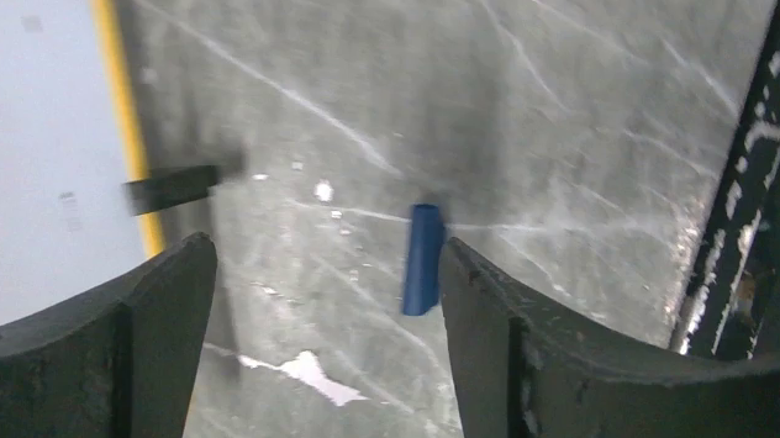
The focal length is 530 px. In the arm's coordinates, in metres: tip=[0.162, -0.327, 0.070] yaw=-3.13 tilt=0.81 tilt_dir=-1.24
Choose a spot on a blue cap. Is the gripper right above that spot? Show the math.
Blue cap: pixel (423, 258)
Where the gripper would land: (383, 207)
Offset right in the image ≈ 0.017 m
Offset up in the image ≈ -0.018 m
Image right, in the arm's axes = (cos(yaw), sin(yaw)) = (cos(-3.13), sin(-3.13)) = (-1.000, -0.012)
Image up, in the arm's axes = (-sin(yaw), cos(yaw)) = (0.012, -1.000)
Move = offset right * image right + offset up * image up = 0.017 * (-1.000, -0.012) + (-0.018) * (0.012, -1.000) = (-0.017, 0.018) m
Goal = tip + move = (0.162, -0.327) + (-0.017, 0.018) = (0.145, -0.309) m
Distance to move = sqrt((-0.017)^2 + 0.018^2) = 0.025 m
Lined up (within 0.02 m)? 0.025 >= 0.02, so no
